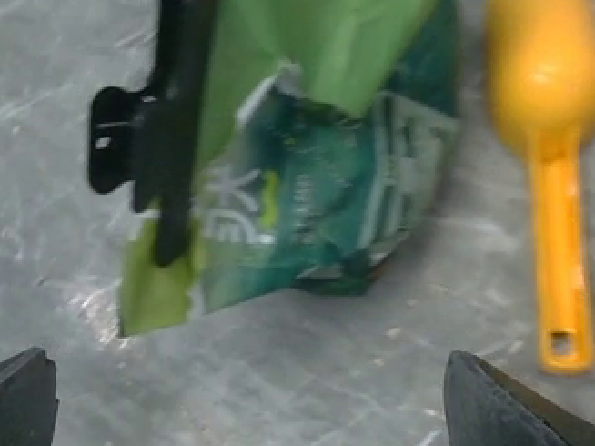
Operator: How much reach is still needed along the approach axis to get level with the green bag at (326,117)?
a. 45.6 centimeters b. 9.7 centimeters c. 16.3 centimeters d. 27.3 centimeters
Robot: c. 16.3 centimeters
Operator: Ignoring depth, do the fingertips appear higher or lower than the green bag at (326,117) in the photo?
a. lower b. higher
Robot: a. lower
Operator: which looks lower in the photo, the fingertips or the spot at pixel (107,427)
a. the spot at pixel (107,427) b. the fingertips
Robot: a. the spot at pixel (107,427)
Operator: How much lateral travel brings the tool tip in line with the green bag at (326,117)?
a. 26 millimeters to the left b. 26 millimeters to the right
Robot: b. 26 millimeters to the right
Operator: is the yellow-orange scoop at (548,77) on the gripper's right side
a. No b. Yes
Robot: b. Yes
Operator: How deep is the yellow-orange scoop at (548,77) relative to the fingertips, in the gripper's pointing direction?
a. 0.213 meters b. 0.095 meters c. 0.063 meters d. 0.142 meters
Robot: a. 0.213 meters
